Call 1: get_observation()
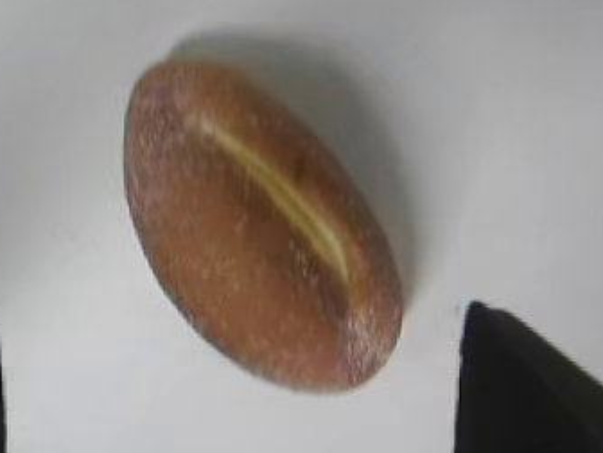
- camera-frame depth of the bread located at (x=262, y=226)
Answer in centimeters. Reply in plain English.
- Estimated at 23.7 centimetres.
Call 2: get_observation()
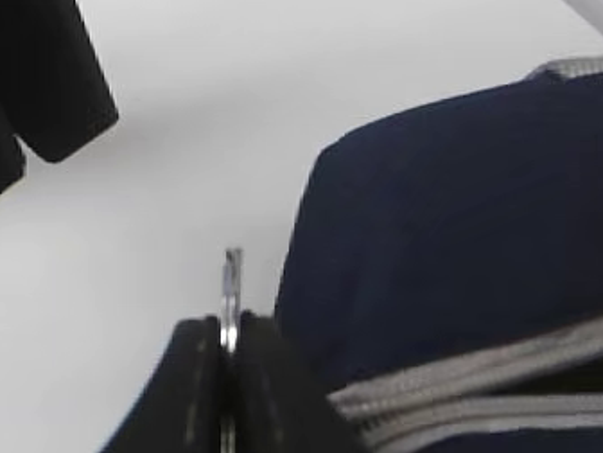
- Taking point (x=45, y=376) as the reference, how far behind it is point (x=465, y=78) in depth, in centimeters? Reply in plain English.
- My estimate is 15.1 centimetres.
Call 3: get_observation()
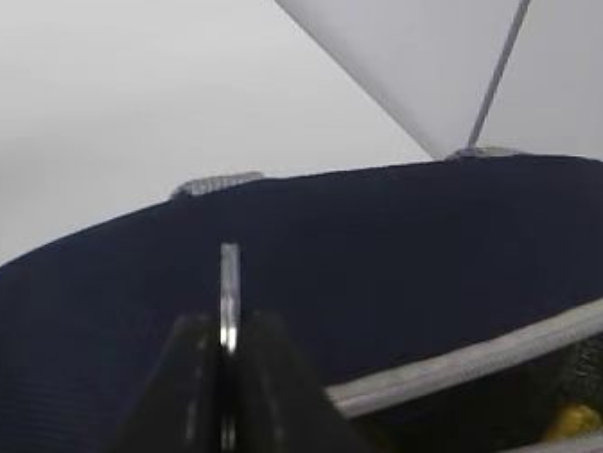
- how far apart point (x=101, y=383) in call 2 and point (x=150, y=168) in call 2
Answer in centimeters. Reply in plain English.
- About 14.9 centimetres.
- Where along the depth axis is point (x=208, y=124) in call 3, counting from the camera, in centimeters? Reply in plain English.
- Approximately 58.2 centimetres.
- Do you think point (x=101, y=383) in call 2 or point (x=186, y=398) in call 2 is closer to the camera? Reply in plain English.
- Point (x=186, y=398) in call 2 is the nearer one.
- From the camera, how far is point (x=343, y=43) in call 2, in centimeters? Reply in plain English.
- Its depth is about 59.9 centimetres.
